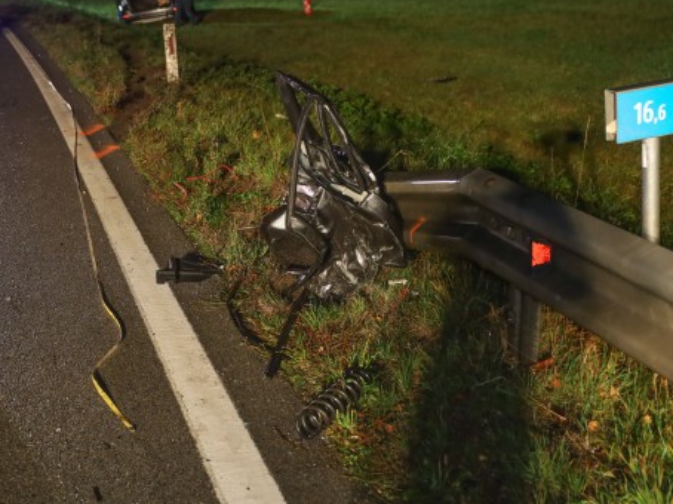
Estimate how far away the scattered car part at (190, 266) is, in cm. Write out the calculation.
Edge pixels: (156, 270), (224, 267)
Real size ≈ 38.4 cm
Size in pixels = √((224 - 156)² + (270 - 267)²) = 68 px
Focal length ≈ 1070 px
Depth = focal length × real size / size in pixels = 1070 × 38.4 / 68 = 604.2 cm
